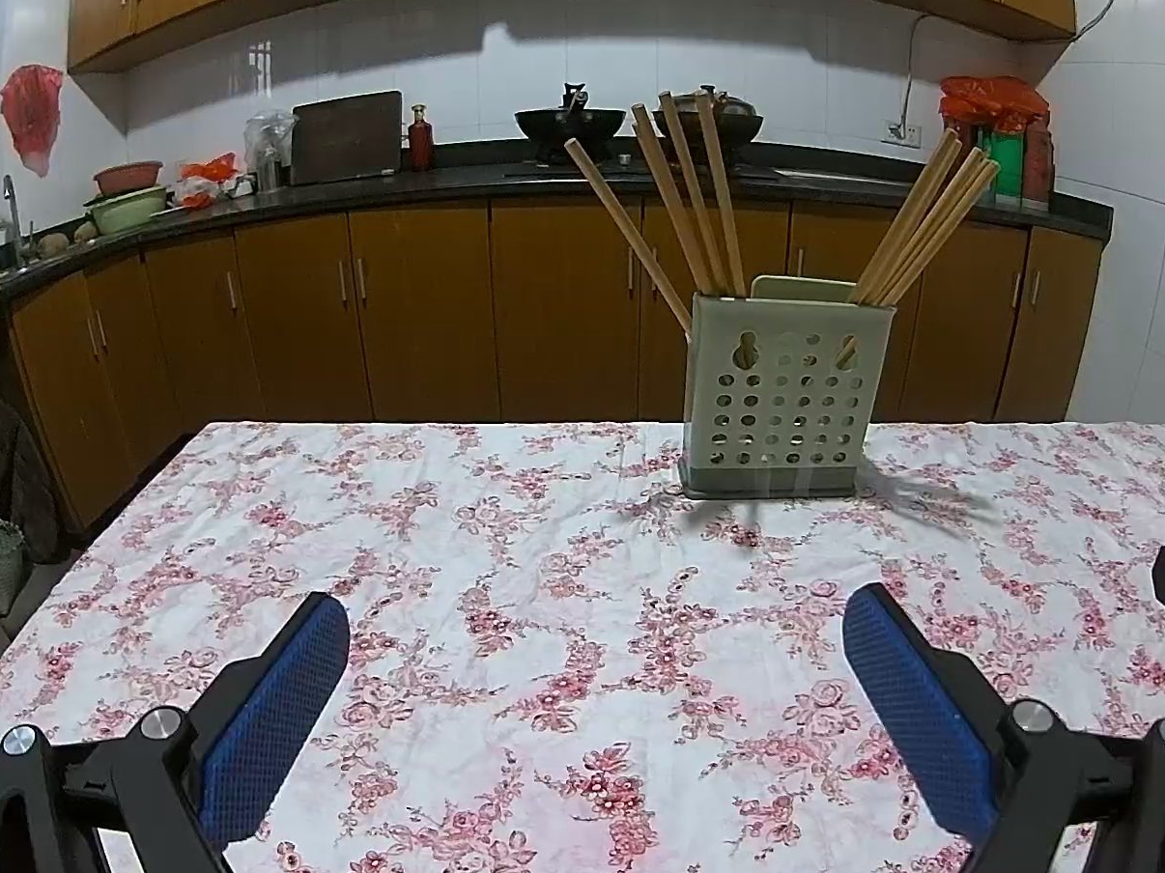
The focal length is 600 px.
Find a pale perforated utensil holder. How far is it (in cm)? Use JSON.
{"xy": [779, 416], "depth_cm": 38.6}
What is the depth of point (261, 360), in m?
1.580
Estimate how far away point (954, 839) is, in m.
0.173
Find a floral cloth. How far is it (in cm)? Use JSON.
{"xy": [596, 782], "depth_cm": 22.1}
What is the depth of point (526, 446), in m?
0.480
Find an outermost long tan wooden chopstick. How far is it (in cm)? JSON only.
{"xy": [639, 111], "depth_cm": 27.6}
